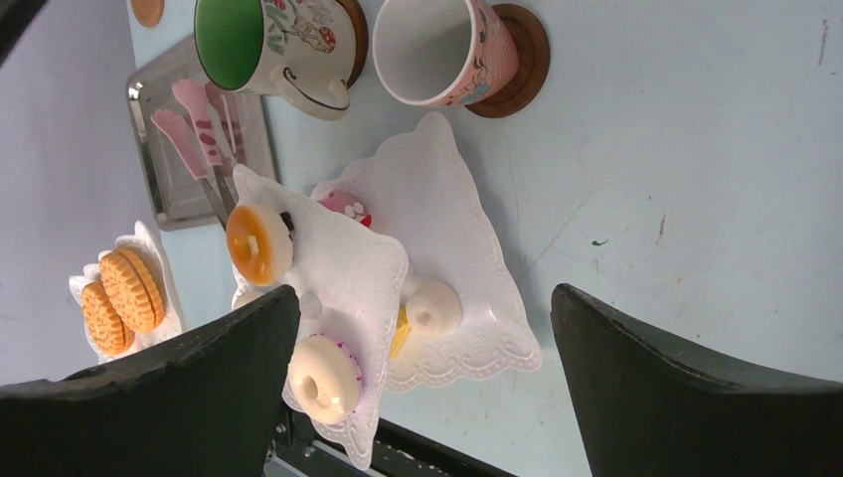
### In the camera image, which way should you move to go from the green-inside mug located at x=276, y=47 toward the pink mug located at x=443, y=47, left or right?
Right

### If you cropped inward from the left edge of this photo, which would be cut off first, the pink mug located at x=443, y=47 or the green-inside mug located at x=276, y=47?
The green-inside mug

